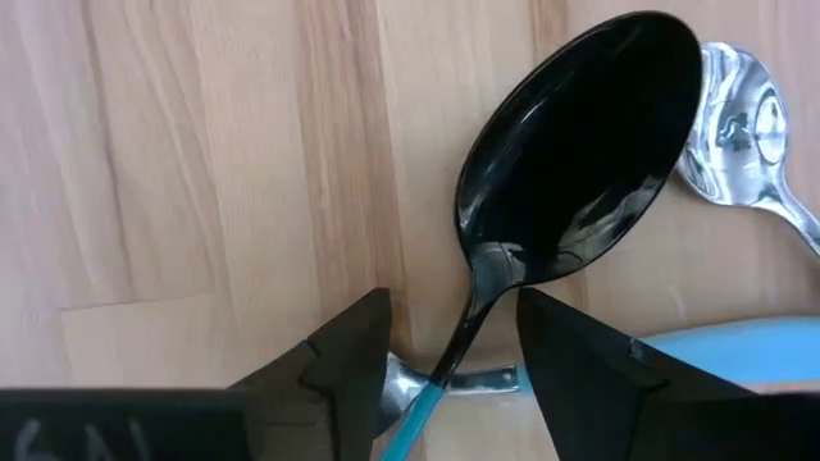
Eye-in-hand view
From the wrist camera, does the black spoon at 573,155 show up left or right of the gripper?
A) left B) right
B

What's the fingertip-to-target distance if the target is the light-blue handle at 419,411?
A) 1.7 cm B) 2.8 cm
B

